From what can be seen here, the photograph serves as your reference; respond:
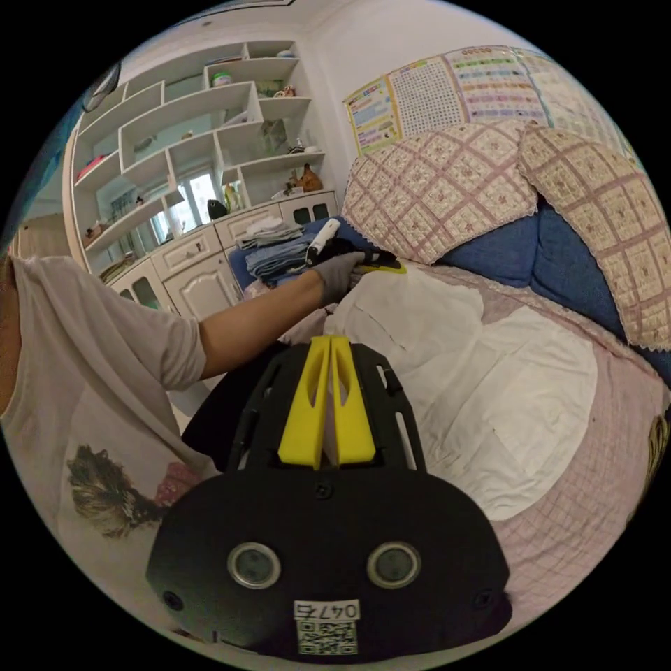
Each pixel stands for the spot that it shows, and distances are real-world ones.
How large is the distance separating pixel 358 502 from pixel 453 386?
31.6 cm

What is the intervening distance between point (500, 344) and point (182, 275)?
178.3cm

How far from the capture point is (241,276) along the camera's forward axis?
106.2 centimetres

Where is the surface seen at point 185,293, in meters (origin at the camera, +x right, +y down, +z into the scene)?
(-1.168, -0.346, 1.213)

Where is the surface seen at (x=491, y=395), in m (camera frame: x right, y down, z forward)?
(0.256, 0.094, 0.256)

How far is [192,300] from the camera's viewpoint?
1265 mm

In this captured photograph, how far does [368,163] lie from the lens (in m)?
0.854

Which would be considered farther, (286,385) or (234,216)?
(234,216)

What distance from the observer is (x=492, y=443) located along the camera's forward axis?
0.657 ft

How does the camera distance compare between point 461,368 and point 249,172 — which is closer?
point 461,368

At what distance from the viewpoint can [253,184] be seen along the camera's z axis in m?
1.418

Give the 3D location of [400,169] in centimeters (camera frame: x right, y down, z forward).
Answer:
(30.0, -79.7, 69.1)

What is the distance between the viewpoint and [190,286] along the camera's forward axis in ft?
3.988

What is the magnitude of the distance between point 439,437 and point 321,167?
2119mm

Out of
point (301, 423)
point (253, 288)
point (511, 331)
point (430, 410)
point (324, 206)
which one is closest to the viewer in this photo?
point (301, 423)

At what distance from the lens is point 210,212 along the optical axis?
1147mm

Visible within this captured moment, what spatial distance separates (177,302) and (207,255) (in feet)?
1.451

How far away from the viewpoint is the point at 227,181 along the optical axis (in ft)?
3.868

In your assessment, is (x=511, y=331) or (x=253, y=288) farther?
(x=253, y=288)

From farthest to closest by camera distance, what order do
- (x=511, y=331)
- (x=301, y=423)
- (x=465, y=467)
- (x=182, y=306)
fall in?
1. (x=182, y=306)
2. (x=511, y=331)
3. (x=465, y=467)
4. (x=301, y=423)

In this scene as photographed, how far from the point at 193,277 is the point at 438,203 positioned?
1.601 m

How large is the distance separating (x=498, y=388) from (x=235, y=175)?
1.963m

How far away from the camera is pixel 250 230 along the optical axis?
3.503ft
